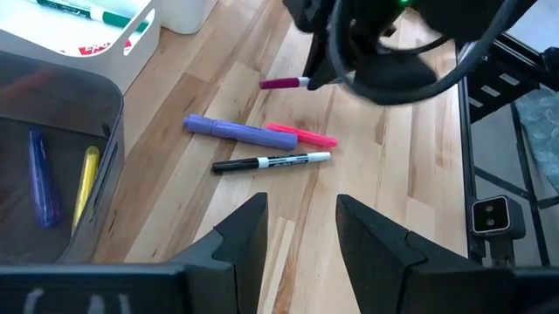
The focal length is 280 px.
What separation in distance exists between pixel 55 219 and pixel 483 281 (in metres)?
0.272

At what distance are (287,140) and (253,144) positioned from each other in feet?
0.124

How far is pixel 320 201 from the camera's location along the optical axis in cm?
31.3

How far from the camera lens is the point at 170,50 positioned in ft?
1.084

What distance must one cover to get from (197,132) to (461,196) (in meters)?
0.360

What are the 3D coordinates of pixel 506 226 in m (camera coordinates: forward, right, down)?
(0.326, 0.262, 0.078)

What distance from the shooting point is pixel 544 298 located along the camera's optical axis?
3.6 cm

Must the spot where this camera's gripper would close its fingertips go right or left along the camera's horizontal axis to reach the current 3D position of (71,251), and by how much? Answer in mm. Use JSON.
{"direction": "left", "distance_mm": 126}

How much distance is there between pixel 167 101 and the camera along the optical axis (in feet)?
0.990

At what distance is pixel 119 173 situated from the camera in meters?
0.249

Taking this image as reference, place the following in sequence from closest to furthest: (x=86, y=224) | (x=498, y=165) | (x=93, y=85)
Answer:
(x=86, y=224) < (x=93, y=85) < (x=498, y=165)

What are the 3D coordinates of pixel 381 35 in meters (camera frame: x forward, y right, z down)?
(0.256, 0.091, -0.113)

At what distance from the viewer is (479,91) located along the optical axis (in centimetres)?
66.7

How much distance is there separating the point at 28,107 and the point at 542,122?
9.224 feet

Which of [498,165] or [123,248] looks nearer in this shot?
[123,248]

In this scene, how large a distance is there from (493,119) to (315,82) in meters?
2.396

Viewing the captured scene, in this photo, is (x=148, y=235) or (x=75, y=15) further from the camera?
(x=75, y=15)

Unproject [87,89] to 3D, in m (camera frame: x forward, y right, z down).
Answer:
(0.213, -0.147, -0.053)

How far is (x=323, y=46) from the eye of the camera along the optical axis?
0.968 feet

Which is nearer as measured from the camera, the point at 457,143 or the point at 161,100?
the point at 161,100

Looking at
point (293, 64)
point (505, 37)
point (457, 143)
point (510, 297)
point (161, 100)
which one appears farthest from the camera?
point (505, 37)

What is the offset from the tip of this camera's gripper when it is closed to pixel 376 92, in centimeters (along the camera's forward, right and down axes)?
(12.2, 6.7, -7.4)

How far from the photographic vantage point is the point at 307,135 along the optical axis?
13.16 inches

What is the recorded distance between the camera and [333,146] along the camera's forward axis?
0.347m

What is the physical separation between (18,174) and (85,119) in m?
0.066

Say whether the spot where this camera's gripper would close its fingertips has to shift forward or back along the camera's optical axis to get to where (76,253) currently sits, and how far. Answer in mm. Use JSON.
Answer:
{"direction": "forward", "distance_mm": 58}

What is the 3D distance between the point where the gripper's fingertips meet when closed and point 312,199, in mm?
204
